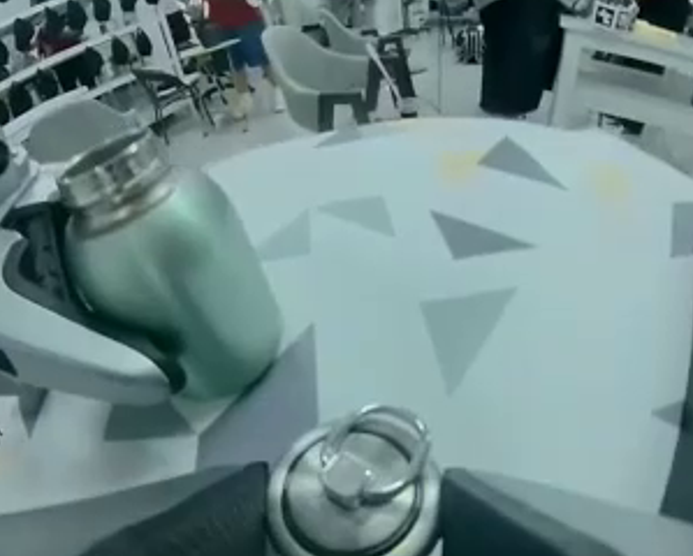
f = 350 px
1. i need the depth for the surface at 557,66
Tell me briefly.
Estimated at 1.086 metres.
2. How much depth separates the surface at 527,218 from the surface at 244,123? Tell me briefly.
Roughly 2.476 metres.
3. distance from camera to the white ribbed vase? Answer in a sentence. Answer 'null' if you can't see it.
null
